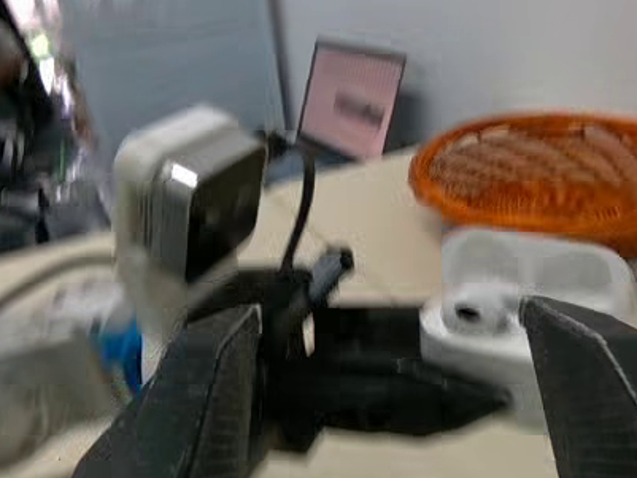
farther target (the spot at pixel x=617, y=407, the spot at pixel x=423, y=434) ... The spot at pixel x=423, y=434
Euclidean distance the spot at pixel x=232, y=443 to the spot at pixel x=204, y=427 ... 0.01 m
the spot at pixel x=410, y=400 range from camera ... 0.18 m
farther from lens, the spot at pixel x=204, y=427 or the spot at pixel x=127, y=383 ... The spot at pixel x=127, y=383
distance camera to the spot at pixel x=232, y=443 ... 0.08 m
measured distance the spot at pixel x=127, y=383 to the spot at pixel x=447, y=410 ... 0.12 m
Euclidean distance the spot at pixel x=423, y=434 to the spot at pixel x=617, y=407 ... 0.12 m
the spot at pixel x=447, y=410 z-depth ... 0.17 m
